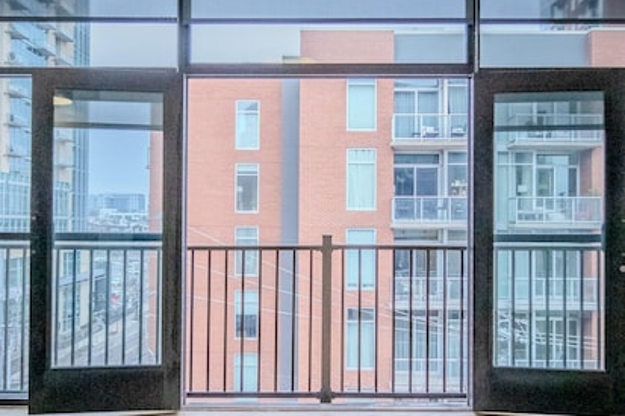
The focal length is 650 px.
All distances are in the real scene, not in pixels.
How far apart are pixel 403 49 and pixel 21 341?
9.77 feet

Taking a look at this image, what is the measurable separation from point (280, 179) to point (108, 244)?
2067 mm

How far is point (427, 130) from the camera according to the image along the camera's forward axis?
5399mm

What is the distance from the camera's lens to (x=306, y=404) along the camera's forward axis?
391 centimetres

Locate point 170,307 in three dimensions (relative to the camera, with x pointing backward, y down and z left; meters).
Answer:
(-3.84, 0.58, 0.83)

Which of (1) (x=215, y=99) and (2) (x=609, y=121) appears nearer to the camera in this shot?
(2) (x=609, y=121)

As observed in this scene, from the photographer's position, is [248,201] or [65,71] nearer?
[65,71]

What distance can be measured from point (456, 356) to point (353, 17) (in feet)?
8.32

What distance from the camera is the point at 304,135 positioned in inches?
225

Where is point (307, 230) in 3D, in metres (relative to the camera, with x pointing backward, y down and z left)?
(-5.62, 0.19, 0.04)

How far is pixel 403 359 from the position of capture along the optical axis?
5.07 meters

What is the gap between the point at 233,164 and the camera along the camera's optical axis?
5561 mm

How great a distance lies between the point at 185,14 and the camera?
392 cm

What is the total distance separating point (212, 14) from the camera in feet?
12.9

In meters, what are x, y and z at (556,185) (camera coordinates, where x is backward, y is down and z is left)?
(-3.78, -0.13, -1.41)

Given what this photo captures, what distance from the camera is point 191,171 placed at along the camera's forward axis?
456 cm

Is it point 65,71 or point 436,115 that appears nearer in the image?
point 65,71

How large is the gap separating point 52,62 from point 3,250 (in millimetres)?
1185

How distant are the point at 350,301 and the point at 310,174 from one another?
1.20 metres

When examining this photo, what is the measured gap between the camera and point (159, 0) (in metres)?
3.94

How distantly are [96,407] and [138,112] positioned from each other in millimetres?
1722
